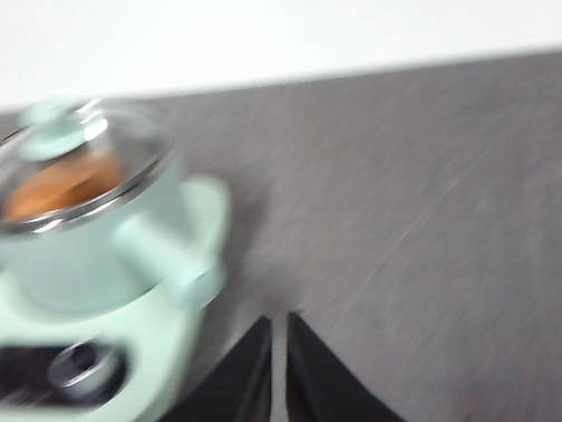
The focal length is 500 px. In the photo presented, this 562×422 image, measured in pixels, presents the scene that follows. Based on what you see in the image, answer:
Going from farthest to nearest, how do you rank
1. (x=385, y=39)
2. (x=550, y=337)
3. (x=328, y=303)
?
(x=385, y=39) > (x=328, y=303) > (x=550, y=337)

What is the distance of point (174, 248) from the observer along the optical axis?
31.4cm

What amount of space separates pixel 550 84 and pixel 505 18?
0.375 feet

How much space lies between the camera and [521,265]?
418 millimetres

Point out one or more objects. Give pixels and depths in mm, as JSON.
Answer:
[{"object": "potato", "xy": [61, 185], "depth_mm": 370}]

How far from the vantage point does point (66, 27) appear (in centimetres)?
74.3

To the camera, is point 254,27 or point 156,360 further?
point 254,27

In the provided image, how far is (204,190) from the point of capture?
1.549 feet

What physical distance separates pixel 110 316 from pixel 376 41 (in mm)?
535

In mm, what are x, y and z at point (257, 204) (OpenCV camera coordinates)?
(-26, -7, 536)

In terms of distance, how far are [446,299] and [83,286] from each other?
27.5 centimetres

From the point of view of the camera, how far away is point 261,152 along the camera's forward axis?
2.018ft

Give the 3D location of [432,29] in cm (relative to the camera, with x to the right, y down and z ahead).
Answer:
(20.7, -24.9, 69.5)

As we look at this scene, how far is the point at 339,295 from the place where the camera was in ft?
1.383

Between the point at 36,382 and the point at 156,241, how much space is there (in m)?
0.124

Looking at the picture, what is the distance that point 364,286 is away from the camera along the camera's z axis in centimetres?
42.5

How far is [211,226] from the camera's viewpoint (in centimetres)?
43.2

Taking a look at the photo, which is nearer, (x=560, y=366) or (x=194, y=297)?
(x=194, y=297)
